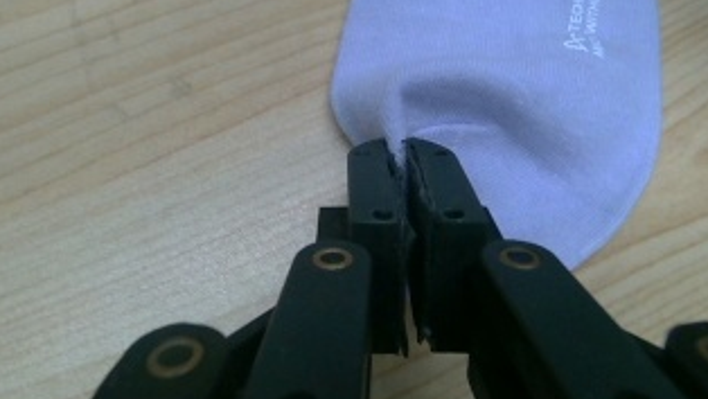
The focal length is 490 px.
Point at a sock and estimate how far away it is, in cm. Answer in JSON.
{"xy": [497, 59], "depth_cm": 10.5}
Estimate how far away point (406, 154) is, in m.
0.095
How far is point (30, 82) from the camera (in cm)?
12.4
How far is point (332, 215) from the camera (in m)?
0.089
